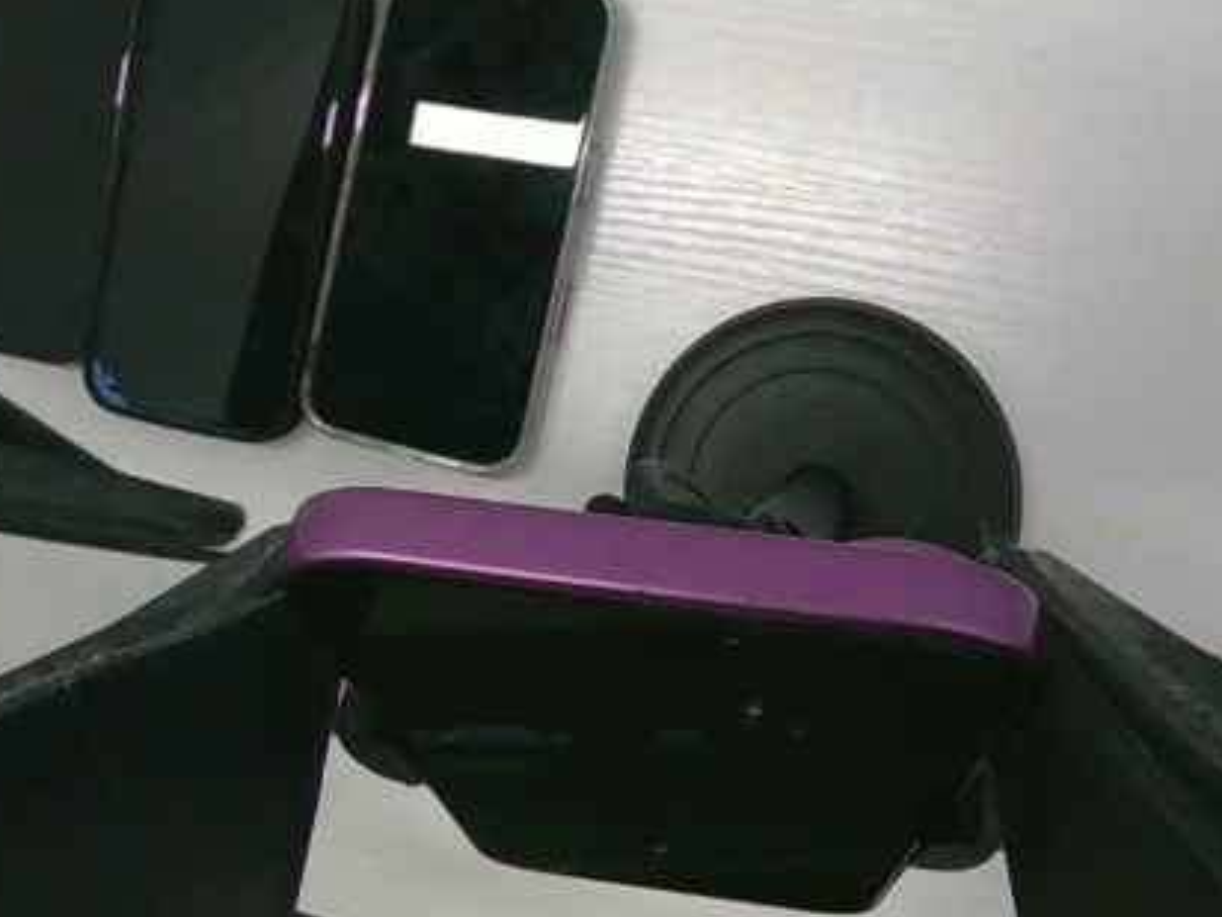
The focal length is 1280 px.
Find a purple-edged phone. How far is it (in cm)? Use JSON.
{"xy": [695, 710], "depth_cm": 12.9}
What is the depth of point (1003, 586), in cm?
11.3
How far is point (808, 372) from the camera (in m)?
0.367
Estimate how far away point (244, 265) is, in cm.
39.9
